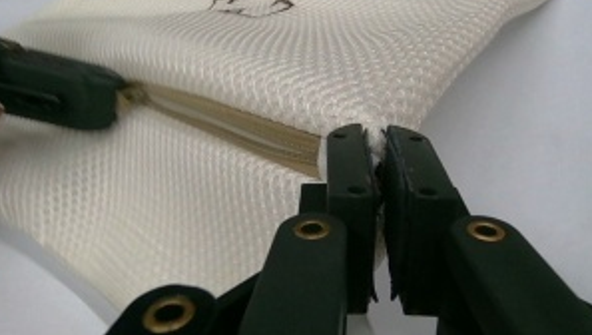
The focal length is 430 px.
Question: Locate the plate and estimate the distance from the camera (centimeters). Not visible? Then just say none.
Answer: none

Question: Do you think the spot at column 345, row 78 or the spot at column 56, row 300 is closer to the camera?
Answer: The spot at column 345, row 78 is closer to the camera.

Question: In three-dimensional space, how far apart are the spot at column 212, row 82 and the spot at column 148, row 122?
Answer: Just about 4.5 centimetres.

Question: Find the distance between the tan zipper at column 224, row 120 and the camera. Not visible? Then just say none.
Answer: The tan zipper at column 224, row 120 sits about 17.0 centimetres away.

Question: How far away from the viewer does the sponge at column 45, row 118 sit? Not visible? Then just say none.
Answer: none

